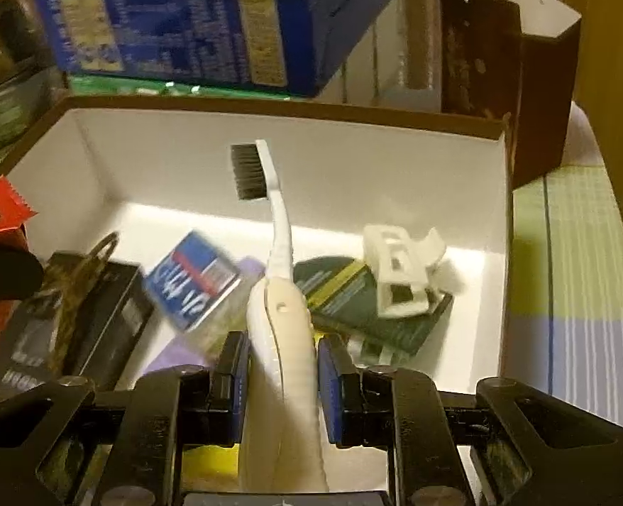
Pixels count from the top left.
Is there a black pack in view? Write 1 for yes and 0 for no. 1
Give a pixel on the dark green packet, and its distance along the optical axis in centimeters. (355, 304), 33.5 centimetres
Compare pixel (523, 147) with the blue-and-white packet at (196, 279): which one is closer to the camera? The blue-and-white packet at (196, 279)
